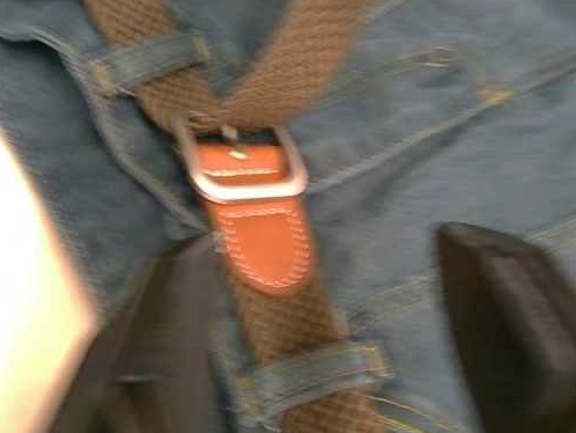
**What distance separates pixel (187, 228) from the camera in millimetres? Just the number.**
155

**What distance separates the buckle seen at (240, 164) from the camera in millimetres? Just the number.**
150

**What distance separates pixel (179, 303) from the camera in millimetres? Just the number.**
72

**What distance separates pixel (481, 241) from the camera in millimetres? Just the number.**
79

**What distance separates pixel (268, 368) from the camera in millimetres? Just the number.**
128

